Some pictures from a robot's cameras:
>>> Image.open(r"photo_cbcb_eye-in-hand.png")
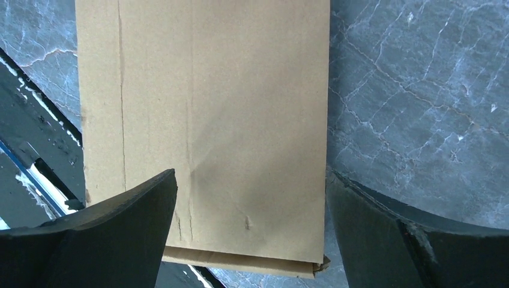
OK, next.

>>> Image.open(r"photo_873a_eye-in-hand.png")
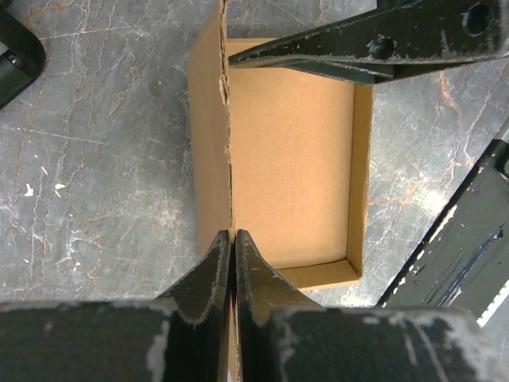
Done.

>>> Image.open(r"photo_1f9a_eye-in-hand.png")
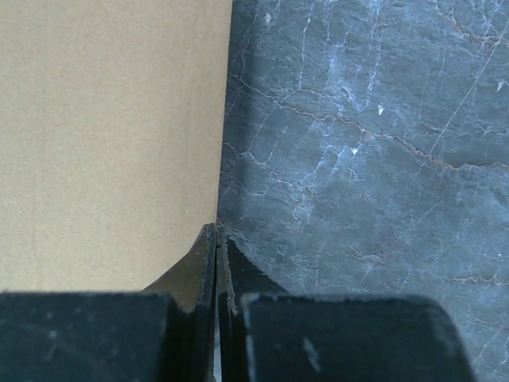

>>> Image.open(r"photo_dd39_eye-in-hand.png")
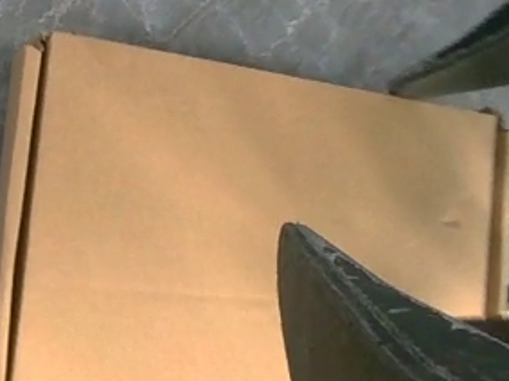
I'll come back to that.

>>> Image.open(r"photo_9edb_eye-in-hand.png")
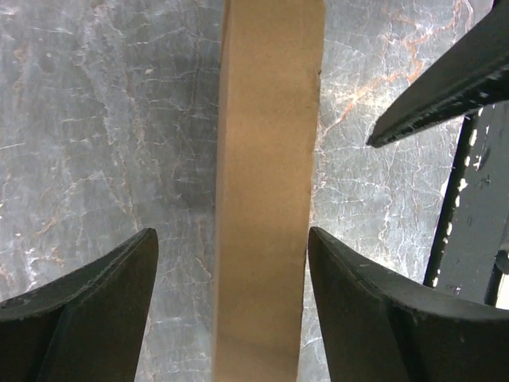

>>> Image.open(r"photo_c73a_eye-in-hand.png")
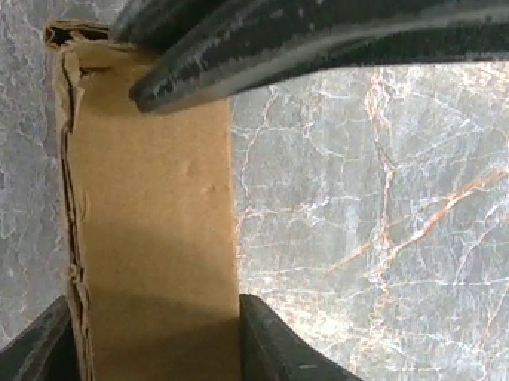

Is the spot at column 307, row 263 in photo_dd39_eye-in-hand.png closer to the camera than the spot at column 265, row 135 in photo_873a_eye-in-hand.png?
Yes.
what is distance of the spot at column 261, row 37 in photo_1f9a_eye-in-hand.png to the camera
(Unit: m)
~0.175 meters.
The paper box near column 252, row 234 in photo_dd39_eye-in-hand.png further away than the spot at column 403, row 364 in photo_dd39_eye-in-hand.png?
Yes.
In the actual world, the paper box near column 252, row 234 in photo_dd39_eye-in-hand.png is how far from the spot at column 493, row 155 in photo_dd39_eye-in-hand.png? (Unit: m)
~0.120 meters.
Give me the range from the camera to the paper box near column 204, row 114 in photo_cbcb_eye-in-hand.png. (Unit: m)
~0.159 meters.
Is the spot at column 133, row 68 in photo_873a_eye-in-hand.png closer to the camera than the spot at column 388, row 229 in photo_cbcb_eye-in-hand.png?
No.
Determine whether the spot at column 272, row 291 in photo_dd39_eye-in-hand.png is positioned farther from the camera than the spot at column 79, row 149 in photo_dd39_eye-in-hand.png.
Yes.
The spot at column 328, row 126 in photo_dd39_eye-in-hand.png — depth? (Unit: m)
~0.293 meters.
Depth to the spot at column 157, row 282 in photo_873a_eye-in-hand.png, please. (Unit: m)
~0.319 meters.
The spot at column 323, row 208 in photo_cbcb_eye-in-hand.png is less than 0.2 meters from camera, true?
Yes.
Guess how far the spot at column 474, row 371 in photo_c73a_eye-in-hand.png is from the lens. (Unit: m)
~0.284 meters.
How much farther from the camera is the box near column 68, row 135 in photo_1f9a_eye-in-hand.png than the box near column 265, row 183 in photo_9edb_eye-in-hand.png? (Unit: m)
0.054 meters.
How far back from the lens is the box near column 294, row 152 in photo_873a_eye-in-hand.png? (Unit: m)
~0.305 meters.
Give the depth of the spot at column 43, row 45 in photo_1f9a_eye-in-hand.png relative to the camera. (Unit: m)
~0.164 meters.
